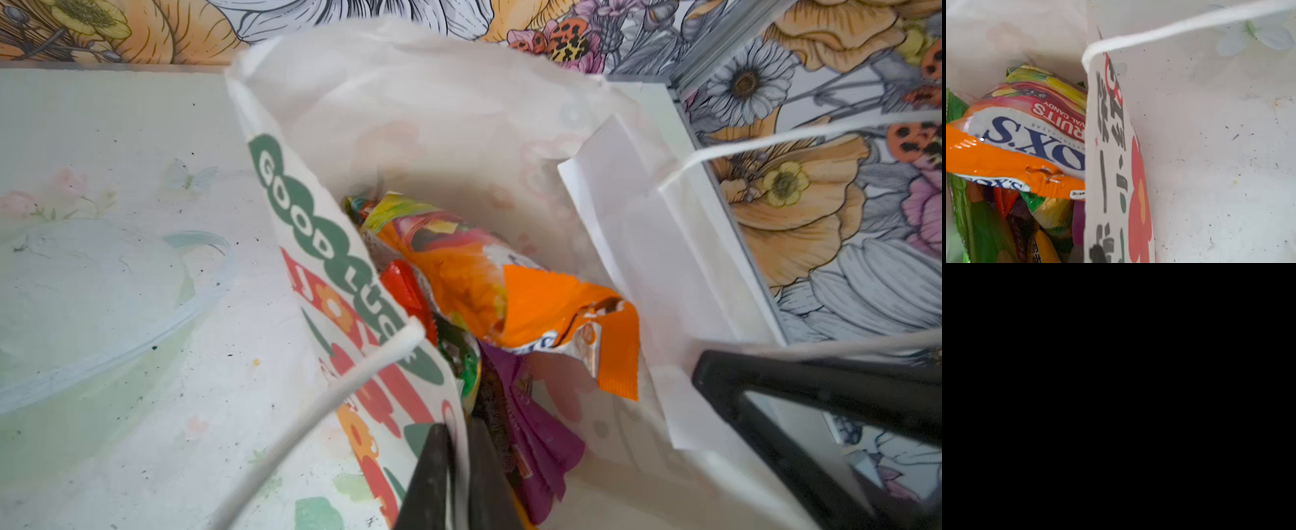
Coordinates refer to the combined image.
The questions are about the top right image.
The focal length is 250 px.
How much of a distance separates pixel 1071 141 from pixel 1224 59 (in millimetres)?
289

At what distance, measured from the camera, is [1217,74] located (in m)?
0.35

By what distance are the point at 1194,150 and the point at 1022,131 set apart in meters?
0.25

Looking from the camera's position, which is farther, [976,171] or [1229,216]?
[1229,216]

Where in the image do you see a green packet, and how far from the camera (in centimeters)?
[983, 247], 15.4 centimeters

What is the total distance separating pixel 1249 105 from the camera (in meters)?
0.34

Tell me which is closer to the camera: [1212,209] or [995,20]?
[995,20]

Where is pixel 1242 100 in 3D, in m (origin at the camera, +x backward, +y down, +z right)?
(-0.340, -0.038, 0.148)

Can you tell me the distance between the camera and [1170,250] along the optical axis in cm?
31.5

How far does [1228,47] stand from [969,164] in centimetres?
35.1

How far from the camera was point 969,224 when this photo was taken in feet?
0.49

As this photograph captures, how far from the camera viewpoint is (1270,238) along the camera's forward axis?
0.30 m

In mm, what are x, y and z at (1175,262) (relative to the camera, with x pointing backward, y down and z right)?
(-311, 139, 59)

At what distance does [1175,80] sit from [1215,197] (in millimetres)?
150

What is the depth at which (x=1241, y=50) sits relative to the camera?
14.01 inches

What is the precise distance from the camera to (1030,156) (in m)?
0.12

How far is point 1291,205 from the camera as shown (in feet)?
0.99
